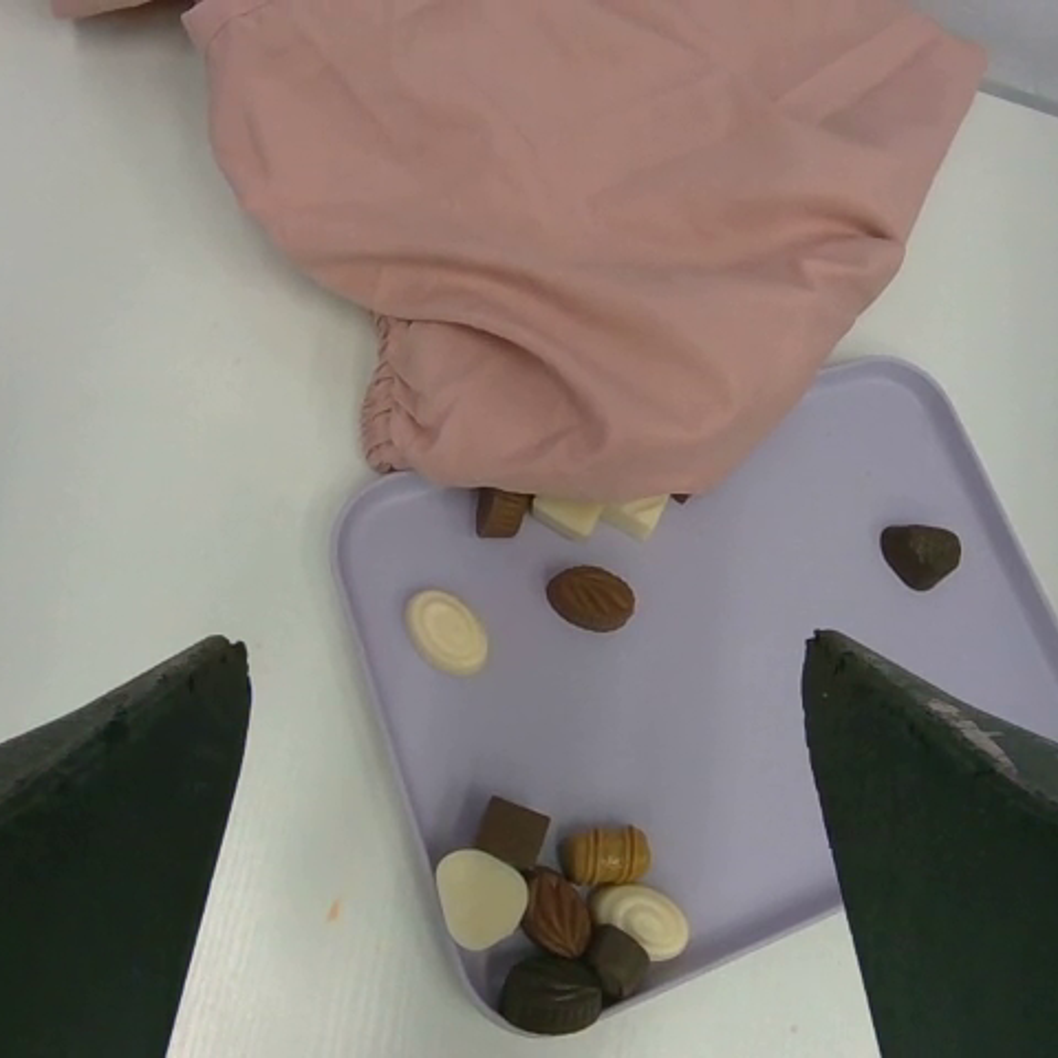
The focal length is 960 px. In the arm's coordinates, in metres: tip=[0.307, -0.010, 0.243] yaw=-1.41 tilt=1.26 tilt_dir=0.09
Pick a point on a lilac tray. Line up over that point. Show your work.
Lilac tray: at (633, 726)
Going straight down, the gripper lands at: (408, 794)
Offset right in the image ≈ 0.090 m
Offset up in the image ≈ 0.028 m
Image right, in the arm's axes = (cos(yaw), sin(yaw)) = (cos(-1.41), sin(-1.41)) = (0.160, -0.987)
Image up, in the arm's axes = (-sin(yaw), cos(yaw)) = (0.987, 0.160)
Move = offset right × image right + offset up × image up = 0.090 × (0.160, -0.987) + 0.028 × (0.987, 0.160) = (0.042, -0.084) m
Target = tip + move = (0.307, -0.010) + (0.042, -0.084) = (0.349, -0.094) m
Length of the move = √(0.042² + (-0.084)²) = 0.094 m
Lined up to begin with (within 0.02 m)? 0.094 ≥ 0.02, so no
